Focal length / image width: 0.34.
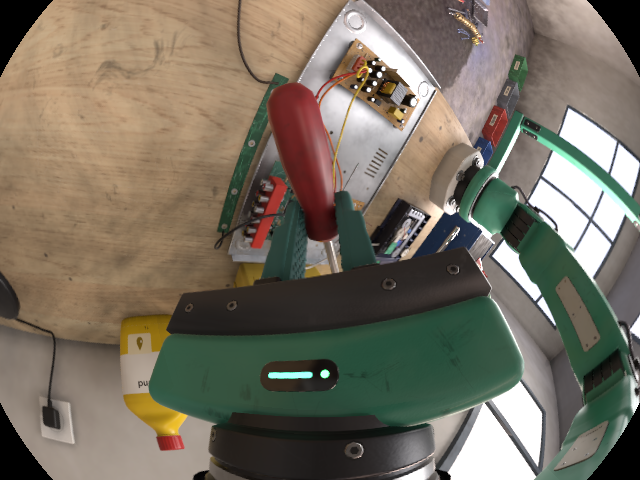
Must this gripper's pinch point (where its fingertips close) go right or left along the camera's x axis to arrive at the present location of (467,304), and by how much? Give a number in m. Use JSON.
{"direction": "right", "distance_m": 0.038}

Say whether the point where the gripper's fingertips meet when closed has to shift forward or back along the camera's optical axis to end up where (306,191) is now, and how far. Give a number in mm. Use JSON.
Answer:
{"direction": "back", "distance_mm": 30}

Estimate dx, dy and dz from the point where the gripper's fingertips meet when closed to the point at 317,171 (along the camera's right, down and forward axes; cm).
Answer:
(-0.2, -1.5, -3.7)

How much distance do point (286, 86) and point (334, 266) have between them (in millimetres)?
124

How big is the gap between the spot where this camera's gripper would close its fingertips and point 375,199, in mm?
239

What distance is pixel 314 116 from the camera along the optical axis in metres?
0.102

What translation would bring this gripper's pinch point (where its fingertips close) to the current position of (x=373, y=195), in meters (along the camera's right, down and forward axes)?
(0.088, -0.051, 0.194)

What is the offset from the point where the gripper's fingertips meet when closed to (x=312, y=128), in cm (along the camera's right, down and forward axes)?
(-0.4, -3.6, -4.9)

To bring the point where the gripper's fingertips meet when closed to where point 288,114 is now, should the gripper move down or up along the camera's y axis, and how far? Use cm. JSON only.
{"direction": "up", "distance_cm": 4.1}

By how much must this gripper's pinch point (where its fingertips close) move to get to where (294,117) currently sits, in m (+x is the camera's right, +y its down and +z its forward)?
(-0.013, -0.040, -0.054)

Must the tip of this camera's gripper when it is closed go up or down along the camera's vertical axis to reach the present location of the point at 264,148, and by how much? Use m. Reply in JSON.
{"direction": "up", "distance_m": 0.076}

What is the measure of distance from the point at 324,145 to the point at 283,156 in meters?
0.023

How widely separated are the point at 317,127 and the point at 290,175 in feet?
0.101

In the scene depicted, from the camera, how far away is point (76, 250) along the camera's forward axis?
150mm

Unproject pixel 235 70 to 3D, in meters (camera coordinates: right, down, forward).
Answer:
(-0.080, -0.160, 0.150)

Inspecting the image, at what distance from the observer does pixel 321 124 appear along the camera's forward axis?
0.351 ft

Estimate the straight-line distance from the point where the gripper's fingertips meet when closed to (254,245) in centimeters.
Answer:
13.1

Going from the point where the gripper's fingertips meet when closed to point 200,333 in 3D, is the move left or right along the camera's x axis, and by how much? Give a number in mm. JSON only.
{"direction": "left", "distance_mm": 40}

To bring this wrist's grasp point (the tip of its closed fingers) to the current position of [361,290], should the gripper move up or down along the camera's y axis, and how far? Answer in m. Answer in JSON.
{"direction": "down", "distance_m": 0.037}

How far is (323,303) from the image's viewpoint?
0.195ft
